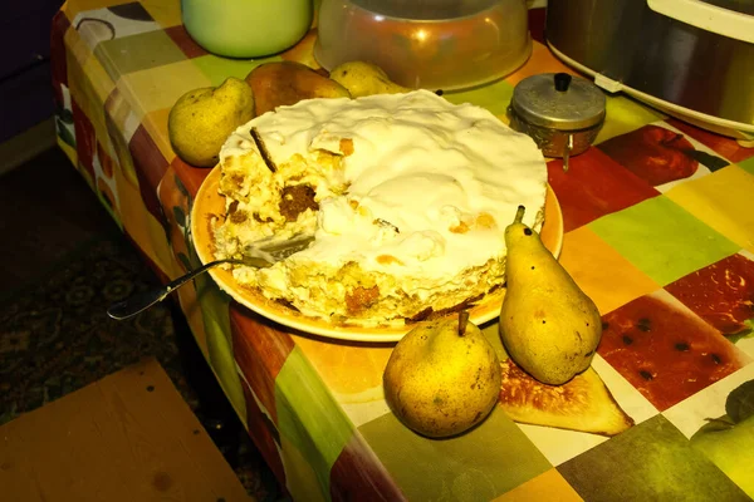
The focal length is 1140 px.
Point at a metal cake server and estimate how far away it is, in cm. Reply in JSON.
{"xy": [250, 259], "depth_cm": 79.1}
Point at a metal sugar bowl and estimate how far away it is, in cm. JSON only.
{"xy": [558, 113], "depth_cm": 92.3}
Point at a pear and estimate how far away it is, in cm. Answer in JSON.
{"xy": [544, 311], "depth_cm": 72.8}
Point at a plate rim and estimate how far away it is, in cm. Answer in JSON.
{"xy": [316, 323], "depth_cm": 76.1}
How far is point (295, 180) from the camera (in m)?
0.839
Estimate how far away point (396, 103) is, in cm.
88.1
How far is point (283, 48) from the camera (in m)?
1.096
